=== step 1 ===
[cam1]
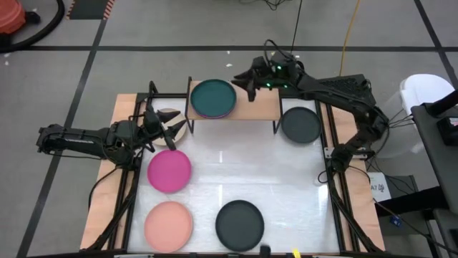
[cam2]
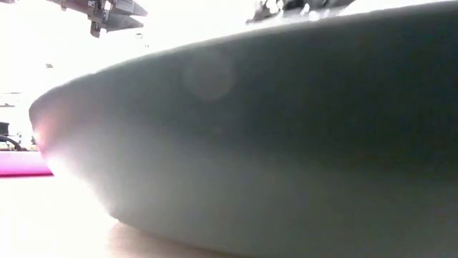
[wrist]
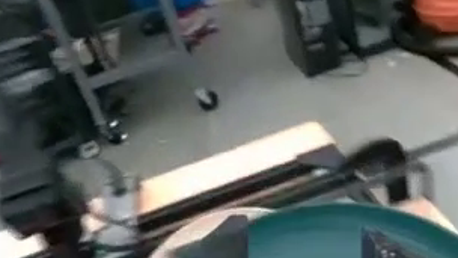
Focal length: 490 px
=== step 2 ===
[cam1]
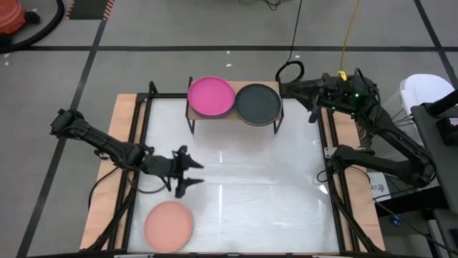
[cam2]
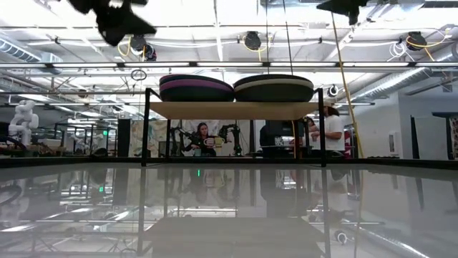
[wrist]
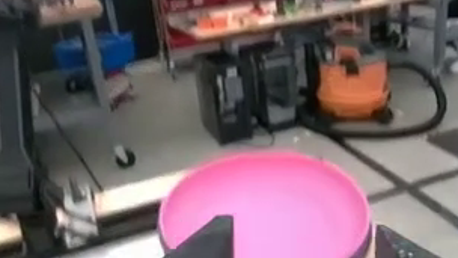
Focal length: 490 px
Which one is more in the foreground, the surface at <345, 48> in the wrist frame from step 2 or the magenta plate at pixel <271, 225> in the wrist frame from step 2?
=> The magenta plate at pixel <271, 225> in the wrist frame from step 2, by the look of it.
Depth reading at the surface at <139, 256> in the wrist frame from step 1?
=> That's 62 cm.
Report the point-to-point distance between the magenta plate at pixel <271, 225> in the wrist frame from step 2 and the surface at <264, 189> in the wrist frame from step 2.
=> Best guess: 5 cm.
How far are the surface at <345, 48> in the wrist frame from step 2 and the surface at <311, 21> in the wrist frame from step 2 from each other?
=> Close to 31 cm.
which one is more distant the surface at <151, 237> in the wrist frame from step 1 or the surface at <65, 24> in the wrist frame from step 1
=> The surface at <65, 24> in the wrist frame from step 1 is more distant.
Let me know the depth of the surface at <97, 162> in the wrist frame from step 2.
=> About 296 cm from the camera.
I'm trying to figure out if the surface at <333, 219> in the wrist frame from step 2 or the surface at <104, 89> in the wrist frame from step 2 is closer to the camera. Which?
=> That would be the surface at <333, 219> in the wrist frame from step 2.
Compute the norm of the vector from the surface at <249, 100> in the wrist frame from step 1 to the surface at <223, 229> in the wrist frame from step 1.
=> Close to 260 cm.
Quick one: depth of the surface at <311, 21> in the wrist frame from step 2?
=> Looks like 316 cm.
